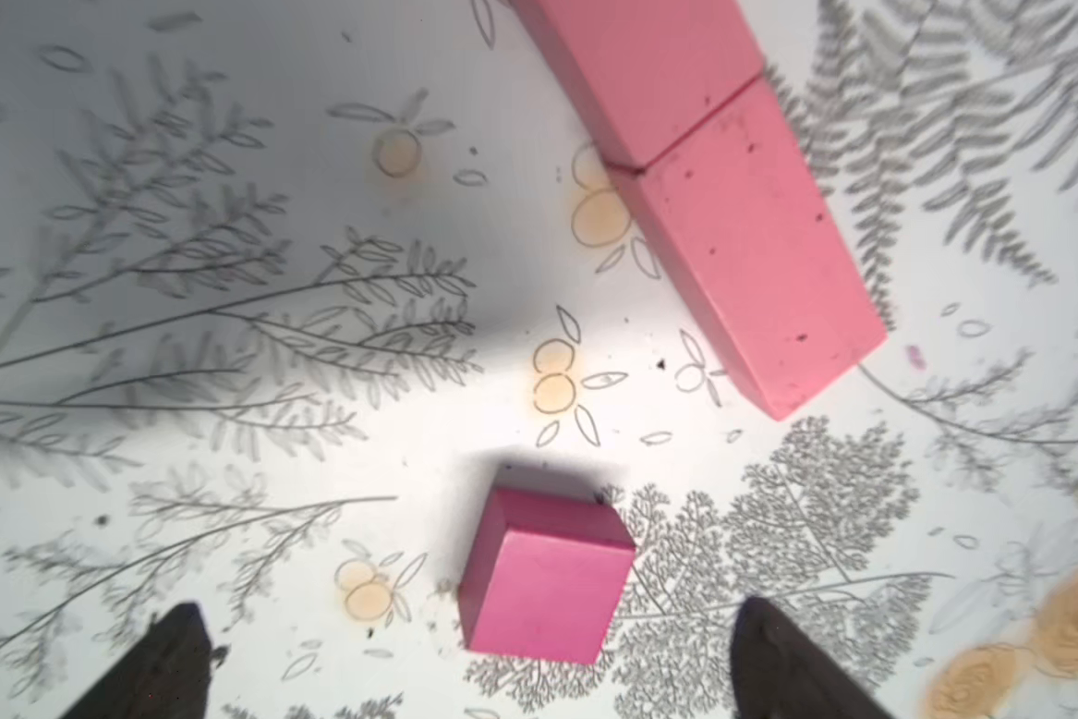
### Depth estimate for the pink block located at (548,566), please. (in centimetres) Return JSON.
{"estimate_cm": 13.0}

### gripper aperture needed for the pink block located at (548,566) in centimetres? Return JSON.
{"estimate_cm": 3.4}

